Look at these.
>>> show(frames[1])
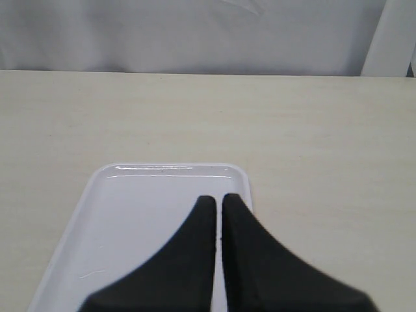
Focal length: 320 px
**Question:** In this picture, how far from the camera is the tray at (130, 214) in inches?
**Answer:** ~14.8 inches.

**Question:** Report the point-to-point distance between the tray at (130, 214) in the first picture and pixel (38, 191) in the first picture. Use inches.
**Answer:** ~5.0 inches.

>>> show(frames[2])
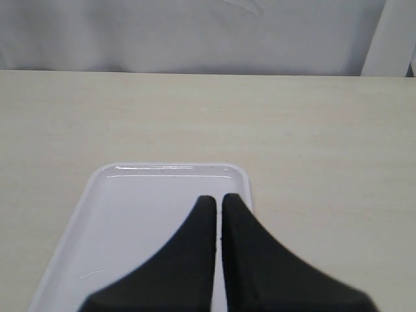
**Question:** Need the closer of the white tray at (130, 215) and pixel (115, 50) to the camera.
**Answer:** The white tray at (130, 215).

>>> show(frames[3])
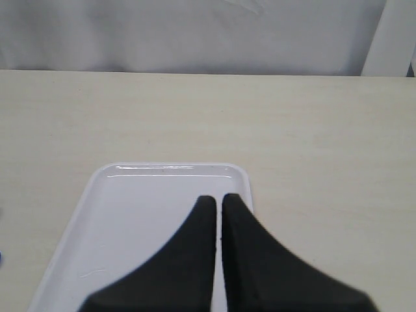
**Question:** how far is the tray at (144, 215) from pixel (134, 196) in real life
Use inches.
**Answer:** ~1.4 inches.

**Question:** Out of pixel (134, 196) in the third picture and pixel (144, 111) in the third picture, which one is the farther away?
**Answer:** Pixel (144, 111) in the third picture.

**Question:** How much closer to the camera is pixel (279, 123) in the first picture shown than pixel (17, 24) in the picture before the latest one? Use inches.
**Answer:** 4.5 inches.

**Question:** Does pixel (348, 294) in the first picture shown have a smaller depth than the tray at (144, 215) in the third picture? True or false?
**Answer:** True.

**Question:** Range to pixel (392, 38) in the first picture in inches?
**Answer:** ~24.6 inches.

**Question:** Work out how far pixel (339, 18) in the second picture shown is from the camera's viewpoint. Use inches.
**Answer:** ~24.5 inches.

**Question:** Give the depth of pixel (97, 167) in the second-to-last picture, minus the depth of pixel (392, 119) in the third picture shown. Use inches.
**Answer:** -4.2 inches.

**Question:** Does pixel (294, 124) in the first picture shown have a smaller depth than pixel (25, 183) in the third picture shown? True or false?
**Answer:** False.

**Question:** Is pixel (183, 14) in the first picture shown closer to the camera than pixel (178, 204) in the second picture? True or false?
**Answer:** False.

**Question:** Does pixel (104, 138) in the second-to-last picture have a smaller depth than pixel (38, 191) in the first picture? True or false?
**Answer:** False.

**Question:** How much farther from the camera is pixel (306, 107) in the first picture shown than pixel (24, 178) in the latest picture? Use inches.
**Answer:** 6.4 inches.

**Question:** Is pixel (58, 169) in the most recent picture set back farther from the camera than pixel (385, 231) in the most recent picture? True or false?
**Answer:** True.

